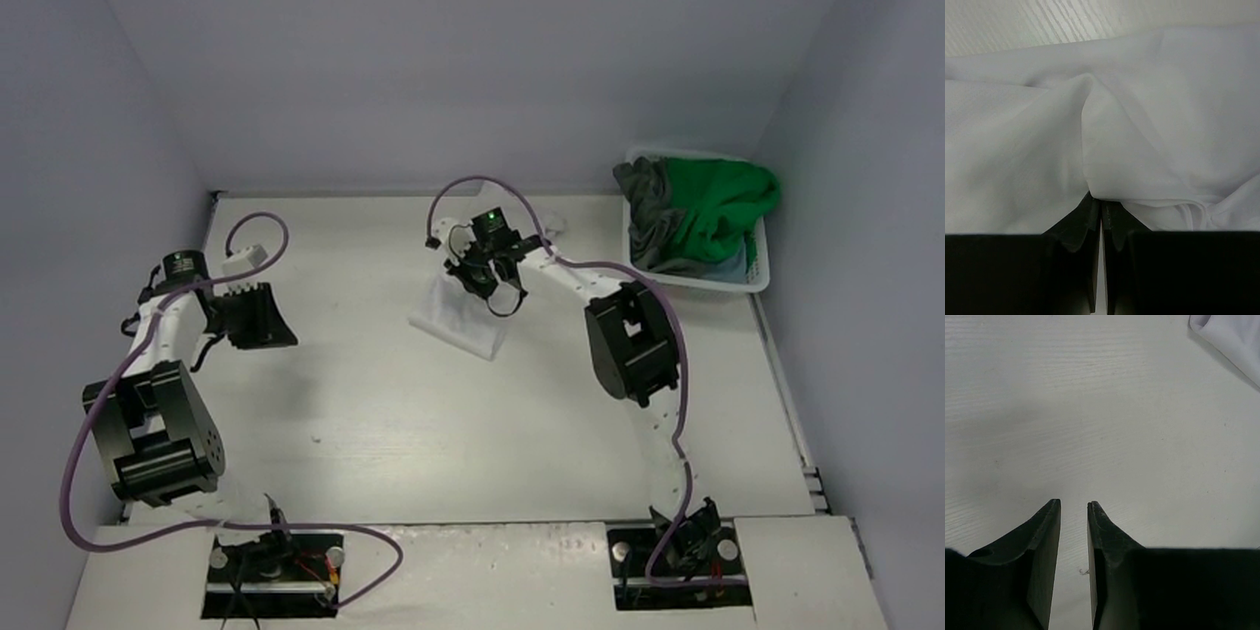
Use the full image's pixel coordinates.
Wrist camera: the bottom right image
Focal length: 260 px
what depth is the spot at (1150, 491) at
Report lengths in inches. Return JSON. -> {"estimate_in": 11.9}
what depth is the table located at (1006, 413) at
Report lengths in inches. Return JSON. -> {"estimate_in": 7.6}
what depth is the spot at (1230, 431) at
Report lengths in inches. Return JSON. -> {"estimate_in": 13.7}
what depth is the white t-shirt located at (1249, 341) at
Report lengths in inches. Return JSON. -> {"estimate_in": 11.8}
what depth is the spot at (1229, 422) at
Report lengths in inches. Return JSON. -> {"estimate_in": 13.5}
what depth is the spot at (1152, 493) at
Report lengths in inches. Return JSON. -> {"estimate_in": 12.1}
